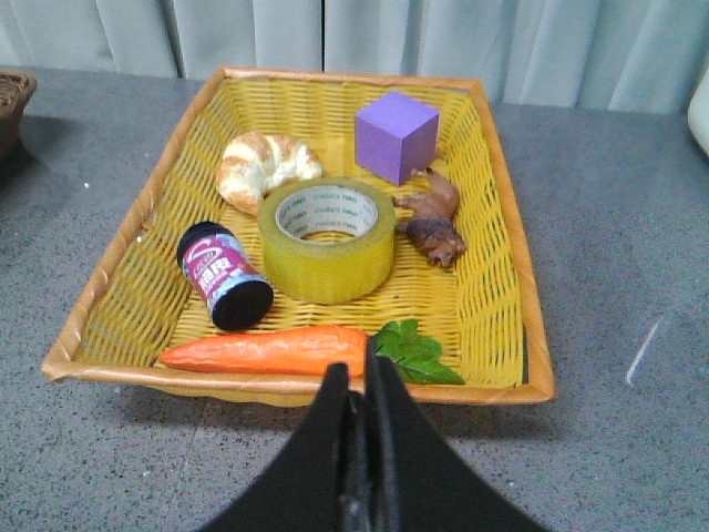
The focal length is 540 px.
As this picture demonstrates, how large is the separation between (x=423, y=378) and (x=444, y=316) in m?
0.093

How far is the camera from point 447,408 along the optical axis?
370 millimetres

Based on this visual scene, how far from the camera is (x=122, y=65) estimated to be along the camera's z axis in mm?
739

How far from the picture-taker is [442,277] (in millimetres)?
455

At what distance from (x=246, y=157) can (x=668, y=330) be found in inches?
14.93

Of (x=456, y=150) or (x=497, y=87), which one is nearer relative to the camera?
(x=456, y=150)

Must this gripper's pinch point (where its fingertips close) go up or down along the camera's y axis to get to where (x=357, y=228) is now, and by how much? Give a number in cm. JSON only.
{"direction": "up", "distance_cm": 5.3}

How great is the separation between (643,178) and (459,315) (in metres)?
0.319

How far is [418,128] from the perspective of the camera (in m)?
0.508

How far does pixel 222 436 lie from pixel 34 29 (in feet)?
2.093

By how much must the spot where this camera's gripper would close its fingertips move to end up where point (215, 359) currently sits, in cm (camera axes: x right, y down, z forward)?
(-9.1, 3.7, 23.8)

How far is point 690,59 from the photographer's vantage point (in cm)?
66.4

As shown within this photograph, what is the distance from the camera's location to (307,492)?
2.71 inches

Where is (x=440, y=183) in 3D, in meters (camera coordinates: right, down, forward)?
(0.082, -0.064, 0.504)

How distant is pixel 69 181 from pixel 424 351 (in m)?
0.416

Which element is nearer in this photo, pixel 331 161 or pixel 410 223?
pixel 410 223

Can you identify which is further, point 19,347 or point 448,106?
point 448,106

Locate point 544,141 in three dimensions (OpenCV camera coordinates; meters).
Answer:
(0.228, -0.132, 0.648)

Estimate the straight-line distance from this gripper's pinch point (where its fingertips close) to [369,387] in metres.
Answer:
0.019

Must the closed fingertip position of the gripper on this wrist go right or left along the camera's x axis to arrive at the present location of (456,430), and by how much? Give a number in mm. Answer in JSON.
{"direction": "right", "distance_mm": 66}

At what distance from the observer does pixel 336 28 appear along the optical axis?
2.235ft

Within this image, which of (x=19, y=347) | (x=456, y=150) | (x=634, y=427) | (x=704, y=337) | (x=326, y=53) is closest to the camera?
(x=634, y=427)

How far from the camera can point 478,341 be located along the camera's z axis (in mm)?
380

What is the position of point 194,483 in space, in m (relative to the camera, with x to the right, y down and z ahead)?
(-0.094, 0.138, 0.328)

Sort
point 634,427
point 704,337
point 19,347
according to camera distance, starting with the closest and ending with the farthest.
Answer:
point 634,427 < point 19,347 < point 704,337

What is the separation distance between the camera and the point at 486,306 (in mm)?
393

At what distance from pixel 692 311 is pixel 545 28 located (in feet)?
1.238
